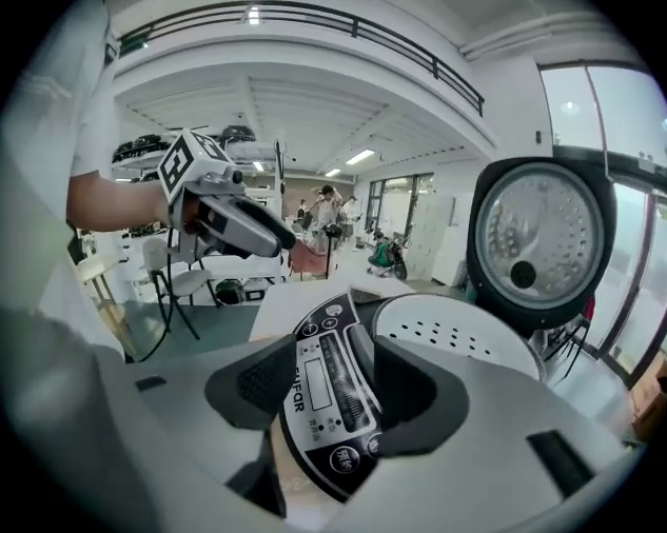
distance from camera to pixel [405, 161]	387 cm
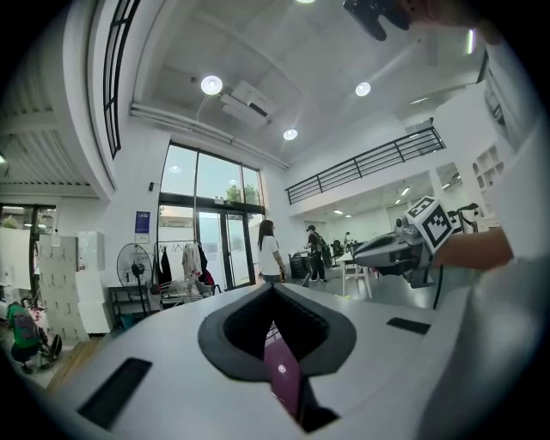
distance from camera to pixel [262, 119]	364 cm
